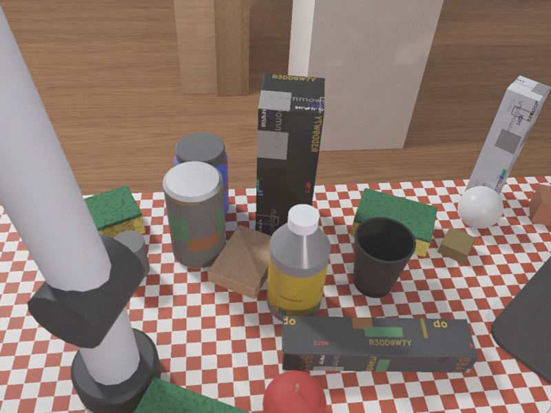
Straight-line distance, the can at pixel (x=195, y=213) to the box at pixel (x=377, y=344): 237mm.
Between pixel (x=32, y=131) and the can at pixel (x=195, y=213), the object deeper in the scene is the can at pixel (x=195, y=213).
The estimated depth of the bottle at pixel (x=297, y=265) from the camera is 520mm.
